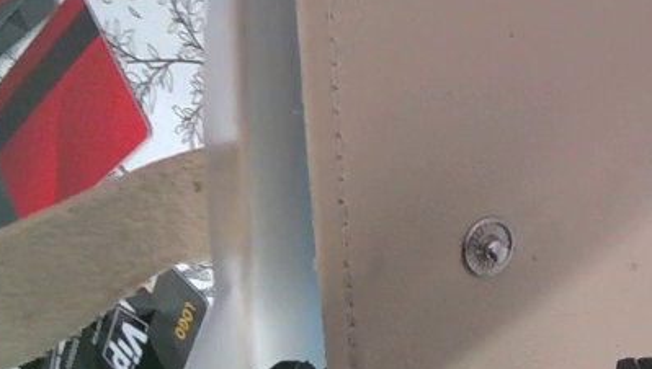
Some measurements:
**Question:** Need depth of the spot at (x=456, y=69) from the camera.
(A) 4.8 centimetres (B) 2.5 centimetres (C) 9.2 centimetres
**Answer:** C

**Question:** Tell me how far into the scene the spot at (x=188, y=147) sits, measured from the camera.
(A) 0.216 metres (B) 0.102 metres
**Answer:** A

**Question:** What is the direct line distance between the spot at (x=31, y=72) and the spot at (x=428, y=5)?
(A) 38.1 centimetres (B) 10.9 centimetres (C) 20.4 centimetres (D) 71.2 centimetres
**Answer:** C

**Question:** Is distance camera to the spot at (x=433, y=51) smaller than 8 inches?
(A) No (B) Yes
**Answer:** B

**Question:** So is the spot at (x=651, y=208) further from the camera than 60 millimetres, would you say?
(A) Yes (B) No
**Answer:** A

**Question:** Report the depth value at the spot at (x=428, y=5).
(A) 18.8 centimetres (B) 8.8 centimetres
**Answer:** B

